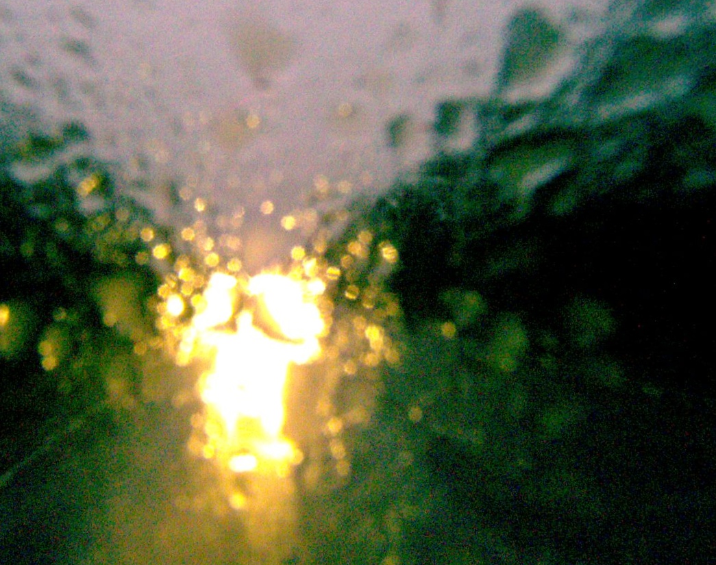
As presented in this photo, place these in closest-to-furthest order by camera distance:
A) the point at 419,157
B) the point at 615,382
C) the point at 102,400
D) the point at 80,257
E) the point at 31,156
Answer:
the point at 102,400, the point at 615,382, the point at 80,257, the point at 419,157, the point at 31,156

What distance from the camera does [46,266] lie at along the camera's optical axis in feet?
83.9

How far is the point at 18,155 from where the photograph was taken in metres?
44.6

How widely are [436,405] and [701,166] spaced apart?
1165 centimetres

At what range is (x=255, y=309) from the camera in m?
22.0

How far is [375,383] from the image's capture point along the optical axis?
426 inches

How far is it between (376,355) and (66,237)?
56.6 ft

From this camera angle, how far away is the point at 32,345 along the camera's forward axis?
58.7 feet

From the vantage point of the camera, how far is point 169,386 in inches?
406

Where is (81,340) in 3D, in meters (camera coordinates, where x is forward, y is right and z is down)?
(25.67, -12.08, 2.54)

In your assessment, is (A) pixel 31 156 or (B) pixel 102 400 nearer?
(B) pixel 102 400

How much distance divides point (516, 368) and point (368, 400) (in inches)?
169

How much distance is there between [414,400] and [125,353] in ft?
30.3

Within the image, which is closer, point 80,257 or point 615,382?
point 615,382

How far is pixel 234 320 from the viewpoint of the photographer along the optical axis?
71.1 feet

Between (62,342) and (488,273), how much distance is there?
18.8 meters

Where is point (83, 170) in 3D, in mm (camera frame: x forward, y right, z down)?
(64143, -29774, -12257)

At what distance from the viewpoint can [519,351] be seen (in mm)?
14625

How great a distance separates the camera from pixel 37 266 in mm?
25100

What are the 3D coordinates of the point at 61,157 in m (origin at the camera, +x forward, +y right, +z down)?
(52.60, -26.52, -11.27)

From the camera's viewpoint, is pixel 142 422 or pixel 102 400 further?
pixel 102 400

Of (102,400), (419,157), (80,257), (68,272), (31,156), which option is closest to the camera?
(102,400)

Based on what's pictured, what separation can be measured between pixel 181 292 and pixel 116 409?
48.7m
